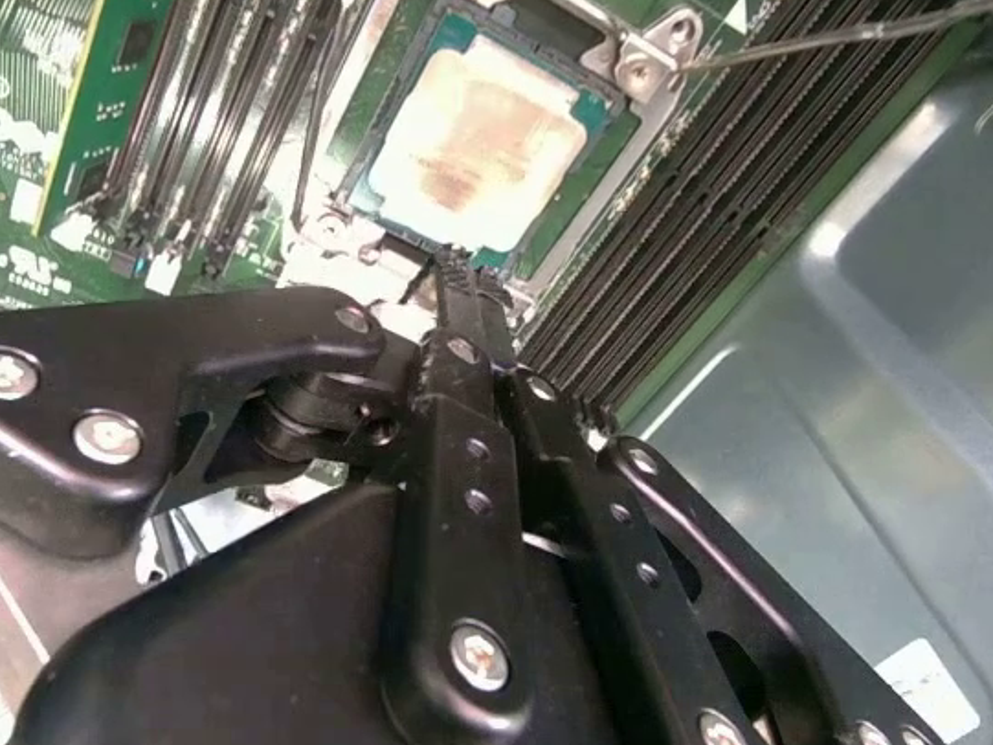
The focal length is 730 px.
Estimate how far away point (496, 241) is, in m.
0.19
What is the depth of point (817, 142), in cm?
18.2
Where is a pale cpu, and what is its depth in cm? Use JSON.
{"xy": [489, 125], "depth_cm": 17.3}
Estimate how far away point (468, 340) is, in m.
0.13
